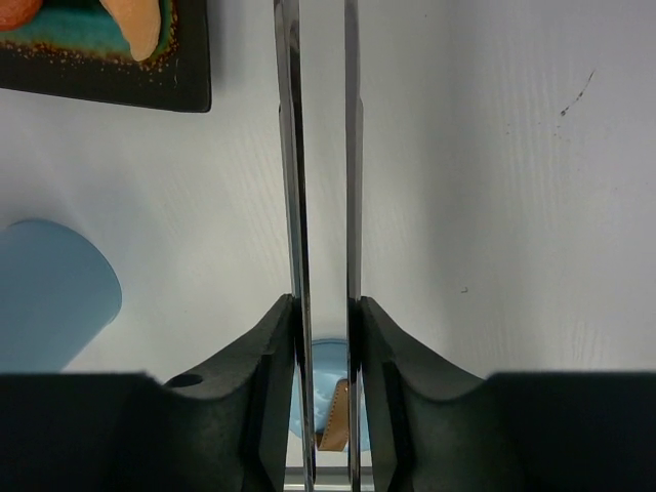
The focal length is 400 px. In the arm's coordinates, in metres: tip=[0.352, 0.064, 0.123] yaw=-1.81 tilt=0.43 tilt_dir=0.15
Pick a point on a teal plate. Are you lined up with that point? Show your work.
Teal plate: at (72, 53)
Where the gripper would land: (361, 199)
Offset right in the image: about -0.158 m
Offset up in the image: about 0.083 m
Image right, in the arm's axes = (cos(yaw), sin(yaw)) = (cos(-1.81), sin(-1.81)) = (-0.237, -0.972)
Image up, in the arm's axes = (-sin(yaw), cos(yaw)) = (0.972, -0.237)
Move = offset right * image right + offset up * image up = -0.158 * (-0.237, -0.972) + 0.083 * (0.972, -0.237) = (0.118, 0.134) m
Goal = tip + move = (0.352, 0.064) + (0.118, 0.134) = (0.470, 0.198) m
Length of the move = sqrt(0.118^2 + 0.134^2) = 0.179 m
Lined up (within 0.02 m)? 0.179 >= 0.02, so no
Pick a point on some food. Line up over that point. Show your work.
Food: at (137, 17)
Where the gripper would land: (361, 199)
Offset right in the image: about -0.111 m
Offset up in the image: about 0.099 m
Image right, in the arm's axes = (cos(yaw), sin(yaw)) = (cos(-1.81), sin(-1.81)) = (-0.237, -0.972)
Image up, in the arm's axes = (-sin(yaw), cos(yaw)) = (0.972, -0.237)
Move = offset right * image right + offset up * image up = -0.111 * (-0.237, -0.972) + 0.099 * (0.972, -0.237) = (0.123, 0.084) m
Goal = tip + move = (0.352, 0.064) + (0.123, 0.084) = (0.475, 0.148) m
Length of the move = sqrt(0.123^2 + 0.084^2) = 0.149 m
Lined up already (within 0.02 m)? 0.149 >= 0.02, so no
